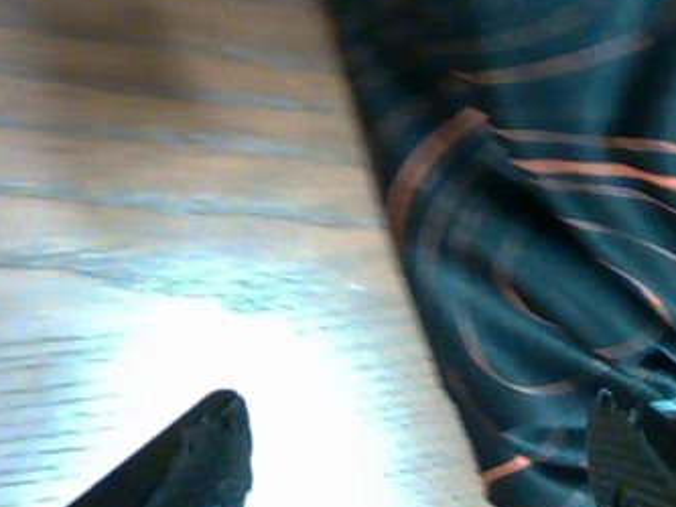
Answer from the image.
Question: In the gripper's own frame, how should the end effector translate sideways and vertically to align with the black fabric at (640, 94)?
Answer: right: 4.9cm, then up: 2.7cm

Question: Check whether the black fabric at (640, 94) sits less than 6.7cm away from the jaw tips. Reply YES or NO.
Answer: NO

